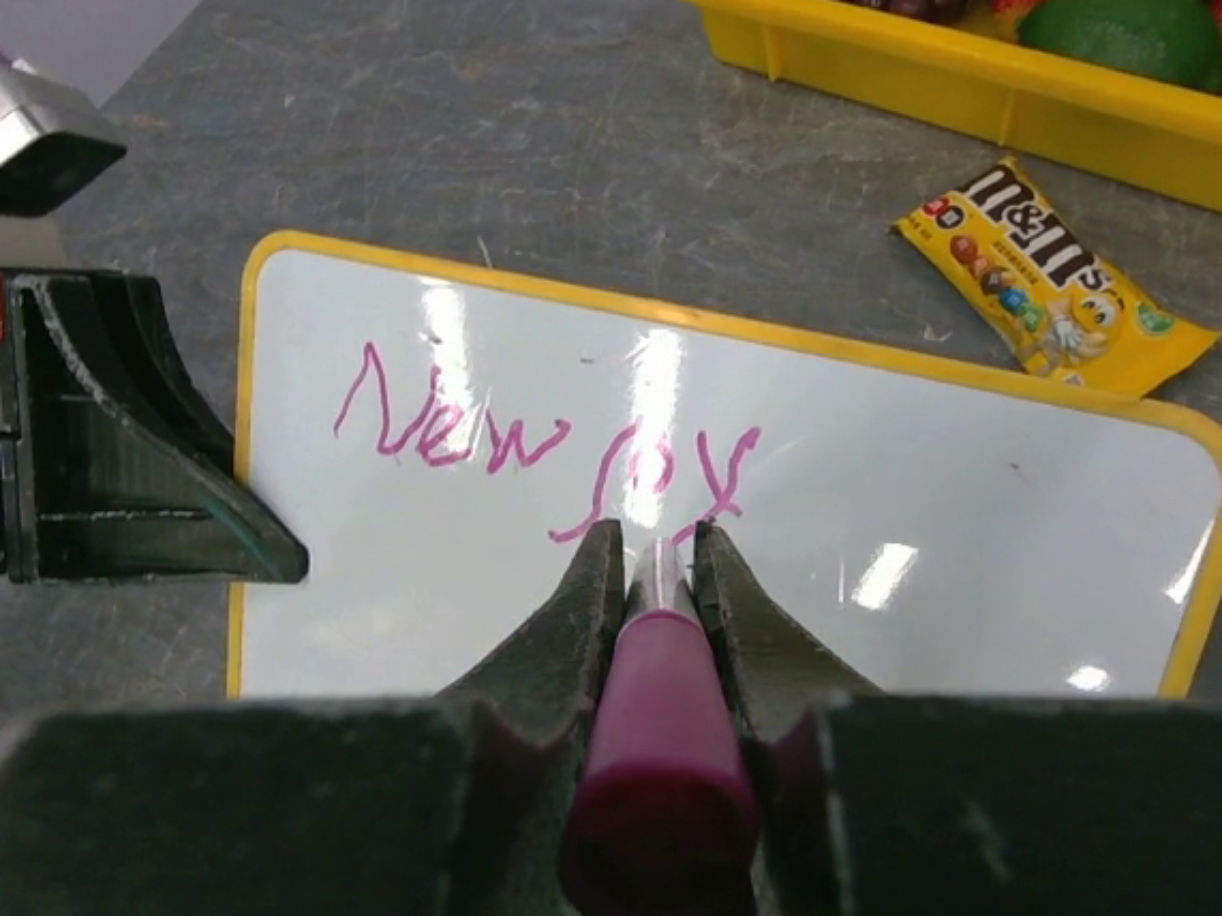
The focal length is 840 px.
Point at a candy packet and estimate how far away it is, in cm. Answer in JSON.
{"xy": [1066, 309], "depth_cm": 34.0}
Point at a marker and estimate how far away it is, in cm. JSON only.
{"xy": [662, 829], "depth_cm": 6.3}
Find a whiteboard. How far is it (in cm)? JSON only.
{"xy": [981, 529], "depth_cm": 21.1}
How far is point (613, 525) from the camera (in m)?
0.142
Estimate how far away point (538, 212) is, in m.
0.450
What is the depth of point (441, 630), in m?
0.274
